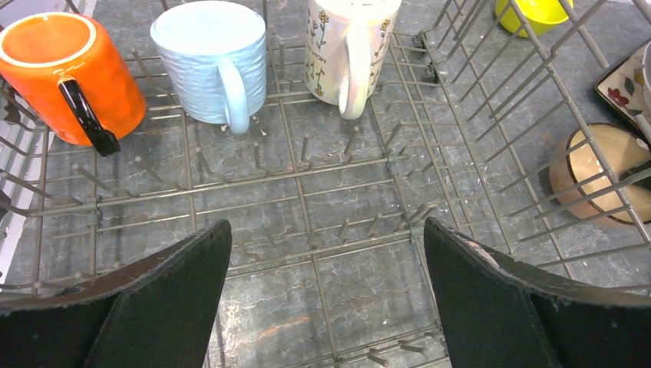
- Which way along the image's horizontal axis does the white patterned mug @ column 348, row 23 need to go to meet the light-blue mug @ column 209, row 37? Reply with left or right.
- left
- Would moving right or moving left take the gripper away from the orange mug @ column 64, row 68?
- right
